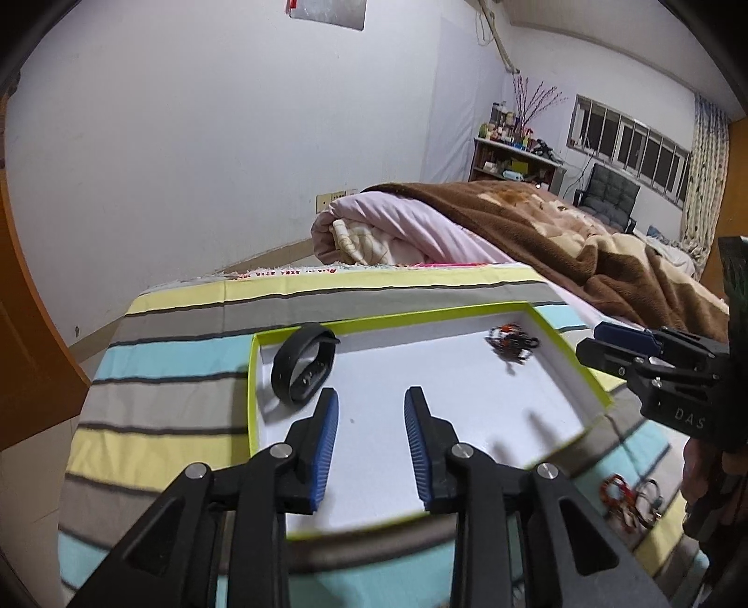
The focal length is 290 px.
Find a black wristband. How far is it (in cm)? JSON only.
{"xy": [304, 370], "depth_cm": 21.7}
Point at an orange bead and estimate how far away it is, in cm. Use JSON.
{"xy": [507, 329], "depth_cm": 26.2}
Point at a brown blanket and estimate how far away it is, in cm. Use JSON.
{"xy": [585, 243], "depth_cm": 56.4}
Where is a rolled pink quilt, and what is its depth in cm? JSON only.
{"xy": [388, 234], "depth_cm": 57.8}
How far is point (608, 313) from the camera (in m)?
0.43
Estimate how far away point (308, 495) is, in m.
0.07
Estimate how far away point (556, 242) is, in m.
0.63
